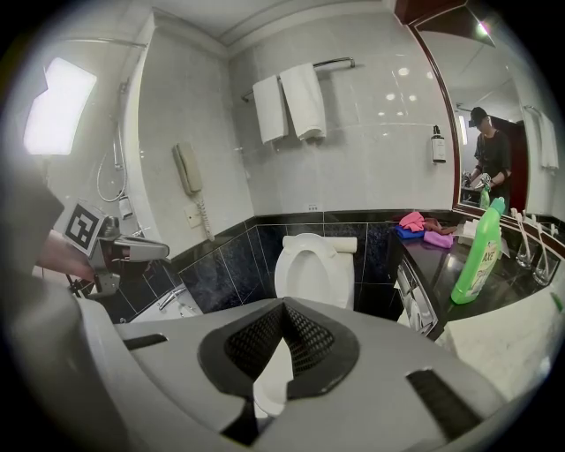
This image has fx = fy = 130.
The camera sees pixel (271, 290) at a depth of 111.4 centimeters.
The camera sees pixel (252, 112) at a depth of 62.8 centimeters.
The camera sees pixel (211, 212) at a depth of 60.1 centimeters.
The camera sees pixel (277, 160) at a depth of 68.9 centimeters.
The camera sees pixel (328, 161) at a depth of 58.9 centimeters.
